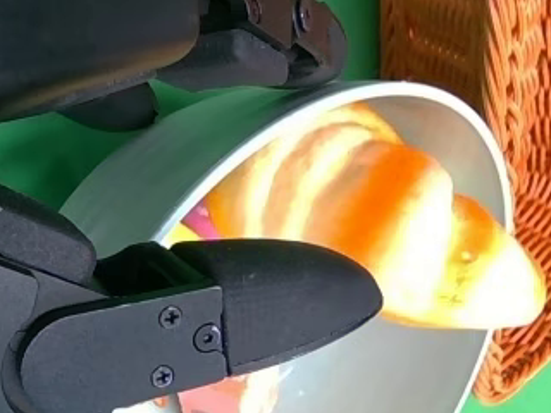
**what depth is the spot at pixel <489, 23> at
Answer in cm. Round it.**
Around 24 cm.

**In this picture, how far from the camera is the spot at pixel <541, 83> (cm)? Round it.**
Around 41 cm.

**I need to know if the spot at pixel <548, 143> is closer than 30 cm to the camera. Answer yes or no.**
No.

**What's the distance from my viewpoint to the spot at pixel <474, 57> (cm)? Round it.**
Around 26 cm.

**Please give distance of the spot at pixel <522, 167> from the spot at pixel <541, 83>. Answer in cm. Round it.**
Around 5 cm.

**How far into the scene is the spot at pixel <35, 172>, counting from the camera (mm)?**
Around 224 mm.

